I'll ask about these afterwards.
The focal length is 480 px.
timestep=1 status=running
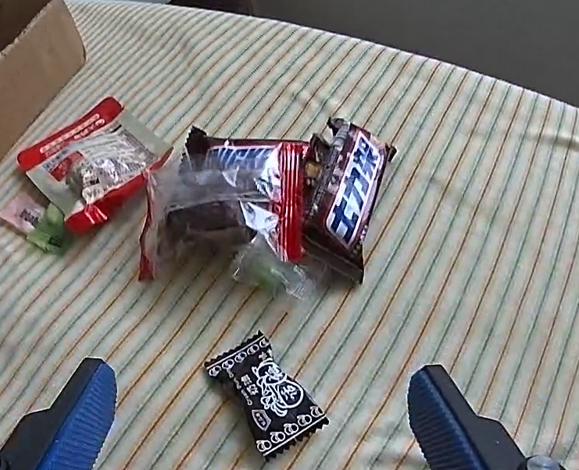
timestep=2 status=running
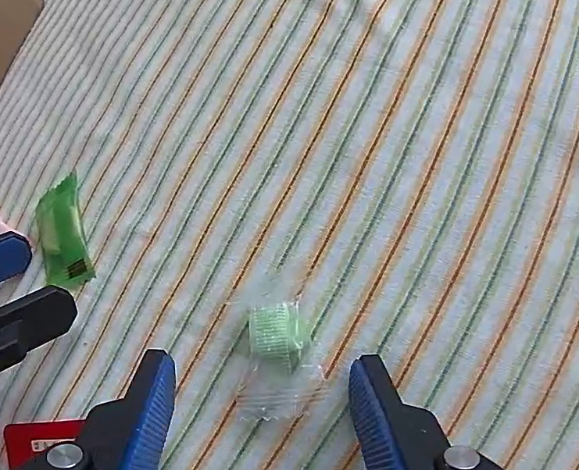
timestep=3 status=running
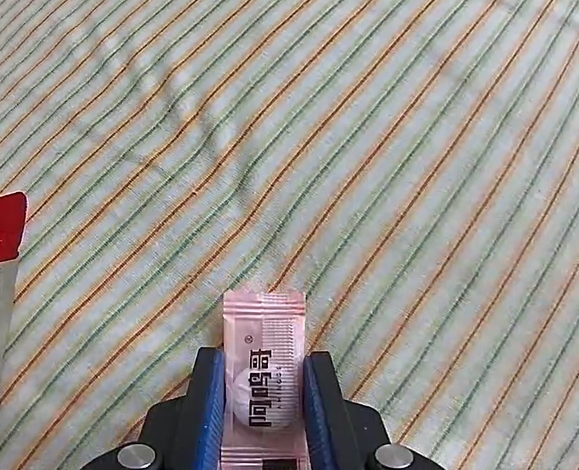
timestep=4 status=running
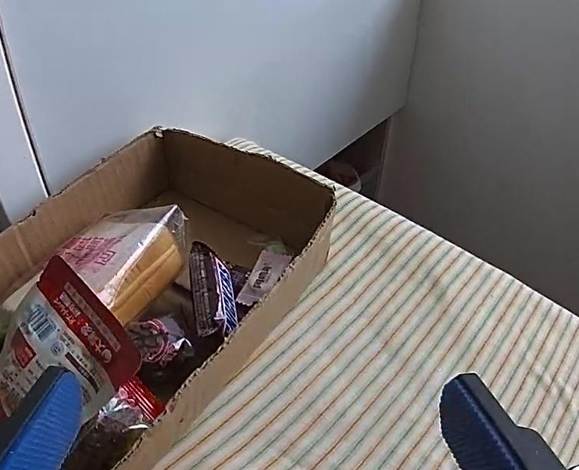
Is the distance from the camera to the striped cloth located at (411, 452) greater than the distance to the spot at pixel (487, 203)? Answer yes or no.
no

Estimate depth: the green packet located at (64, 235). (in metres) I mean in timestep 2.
roughly 0.176 m

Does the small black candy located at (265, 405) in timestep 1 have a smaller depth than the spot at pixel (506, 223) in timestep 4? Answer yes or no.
yes

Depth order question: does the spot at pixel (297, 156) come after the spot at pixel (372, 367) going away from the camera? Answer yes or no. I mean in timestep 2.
yes

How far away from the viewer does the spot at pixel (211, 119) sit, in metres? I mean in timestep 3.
roughly 0.164 m

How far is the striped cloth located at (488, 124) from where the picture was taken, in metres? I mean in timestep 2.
roughly 0.136 m

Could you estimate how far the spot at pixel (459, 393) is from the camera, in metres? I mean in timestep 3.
roughly 0.137 m

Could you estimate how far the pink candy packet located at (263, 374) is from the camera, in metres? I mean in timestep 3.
roughly 0.120 m

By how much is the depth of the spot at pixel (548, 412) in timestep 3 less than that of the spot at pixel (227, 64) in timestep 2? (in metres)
0.040 m

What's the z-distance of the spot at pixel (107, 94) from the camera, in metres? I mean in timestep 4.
roughly 0.335 m

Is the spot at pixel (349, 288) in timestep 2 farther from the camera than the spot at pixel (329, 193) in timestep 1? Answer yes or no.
no

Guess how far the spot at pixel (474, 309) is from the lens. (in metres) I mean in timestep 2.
roughly 0.126 m

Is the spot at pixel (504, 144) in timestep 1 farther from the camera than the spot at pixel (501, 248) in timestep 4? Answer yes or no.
no

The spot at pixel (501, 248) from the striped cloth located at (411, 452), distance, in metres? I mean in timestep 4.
roughly 0.635 m

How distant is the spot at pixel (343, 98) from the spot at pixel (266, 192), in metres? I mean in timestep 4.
roughly 0.299 m

